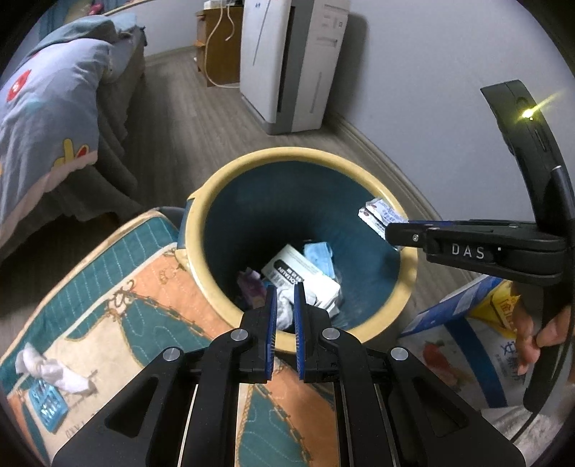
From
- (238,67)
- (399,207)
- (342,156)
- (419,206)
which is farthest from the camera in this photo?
(238,67)

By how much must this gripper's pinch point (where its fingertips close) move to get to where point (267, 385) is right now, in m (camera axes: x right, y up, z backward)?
(-0.018, -0.097, -0.034)

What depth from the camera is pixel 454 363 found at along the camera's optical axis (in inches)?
10.93

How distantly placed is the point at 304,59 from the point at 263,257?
0.61 meters

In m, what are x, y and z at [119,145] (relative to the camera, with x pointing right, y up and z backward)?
(-0.453, 0.249, -0.430)

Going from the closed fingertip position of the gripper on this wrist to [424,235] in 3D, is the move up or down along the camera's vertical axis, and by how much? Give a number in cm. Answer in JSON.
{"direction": "up", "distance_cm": 3.6}

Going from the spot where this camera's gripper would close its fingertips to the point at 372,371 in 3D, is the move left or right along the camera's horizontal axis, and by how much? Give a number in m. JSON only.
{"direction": "right", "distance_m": 0.030}

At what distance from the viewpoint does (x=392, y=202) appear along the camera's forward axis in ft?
0.87

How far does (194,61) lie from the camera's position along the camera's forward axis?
4.483 ft

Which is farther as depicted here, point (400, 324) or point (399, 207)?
point (400, 324)

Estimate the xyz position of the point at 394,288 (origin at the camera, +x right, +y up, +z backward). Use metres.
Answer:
(0.112, -0.054, -0.210)

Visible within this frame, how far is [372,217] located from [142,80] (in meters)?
1.95

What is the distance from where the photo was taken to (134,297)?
189 mm

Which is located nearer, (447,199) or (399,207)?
(399,207)

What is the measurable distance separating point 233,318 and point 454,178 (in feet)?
2.01

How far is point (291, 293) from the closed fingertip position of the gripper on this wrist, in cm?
21.8

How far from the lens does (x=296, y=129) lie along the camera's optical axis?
777 millimetres

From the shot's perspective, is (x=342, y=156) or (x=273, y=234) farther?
(x=342, y=156)

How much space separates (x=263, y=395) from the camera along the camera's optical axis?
0.16 metres

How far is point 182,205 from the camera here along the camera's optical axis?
54.3cm

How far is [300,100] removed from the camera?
2.193 feet

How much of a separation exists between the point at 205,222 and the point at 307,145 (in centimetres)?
62.9

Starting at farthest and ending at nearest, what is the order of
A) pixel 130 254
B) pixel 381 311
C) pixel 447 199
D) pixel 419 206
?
pixel 419 206 > pixel 447 199 > pixel 130 254 > pixel 381 311

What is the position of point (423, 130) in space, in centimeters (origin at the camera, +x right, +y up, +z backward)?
(38.4, 30.1, -48.5)

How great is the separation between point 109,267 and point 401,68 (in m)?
0.79

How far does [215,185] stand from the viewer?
0.24 meters

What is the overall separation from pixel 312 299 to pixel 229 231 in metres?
0.16
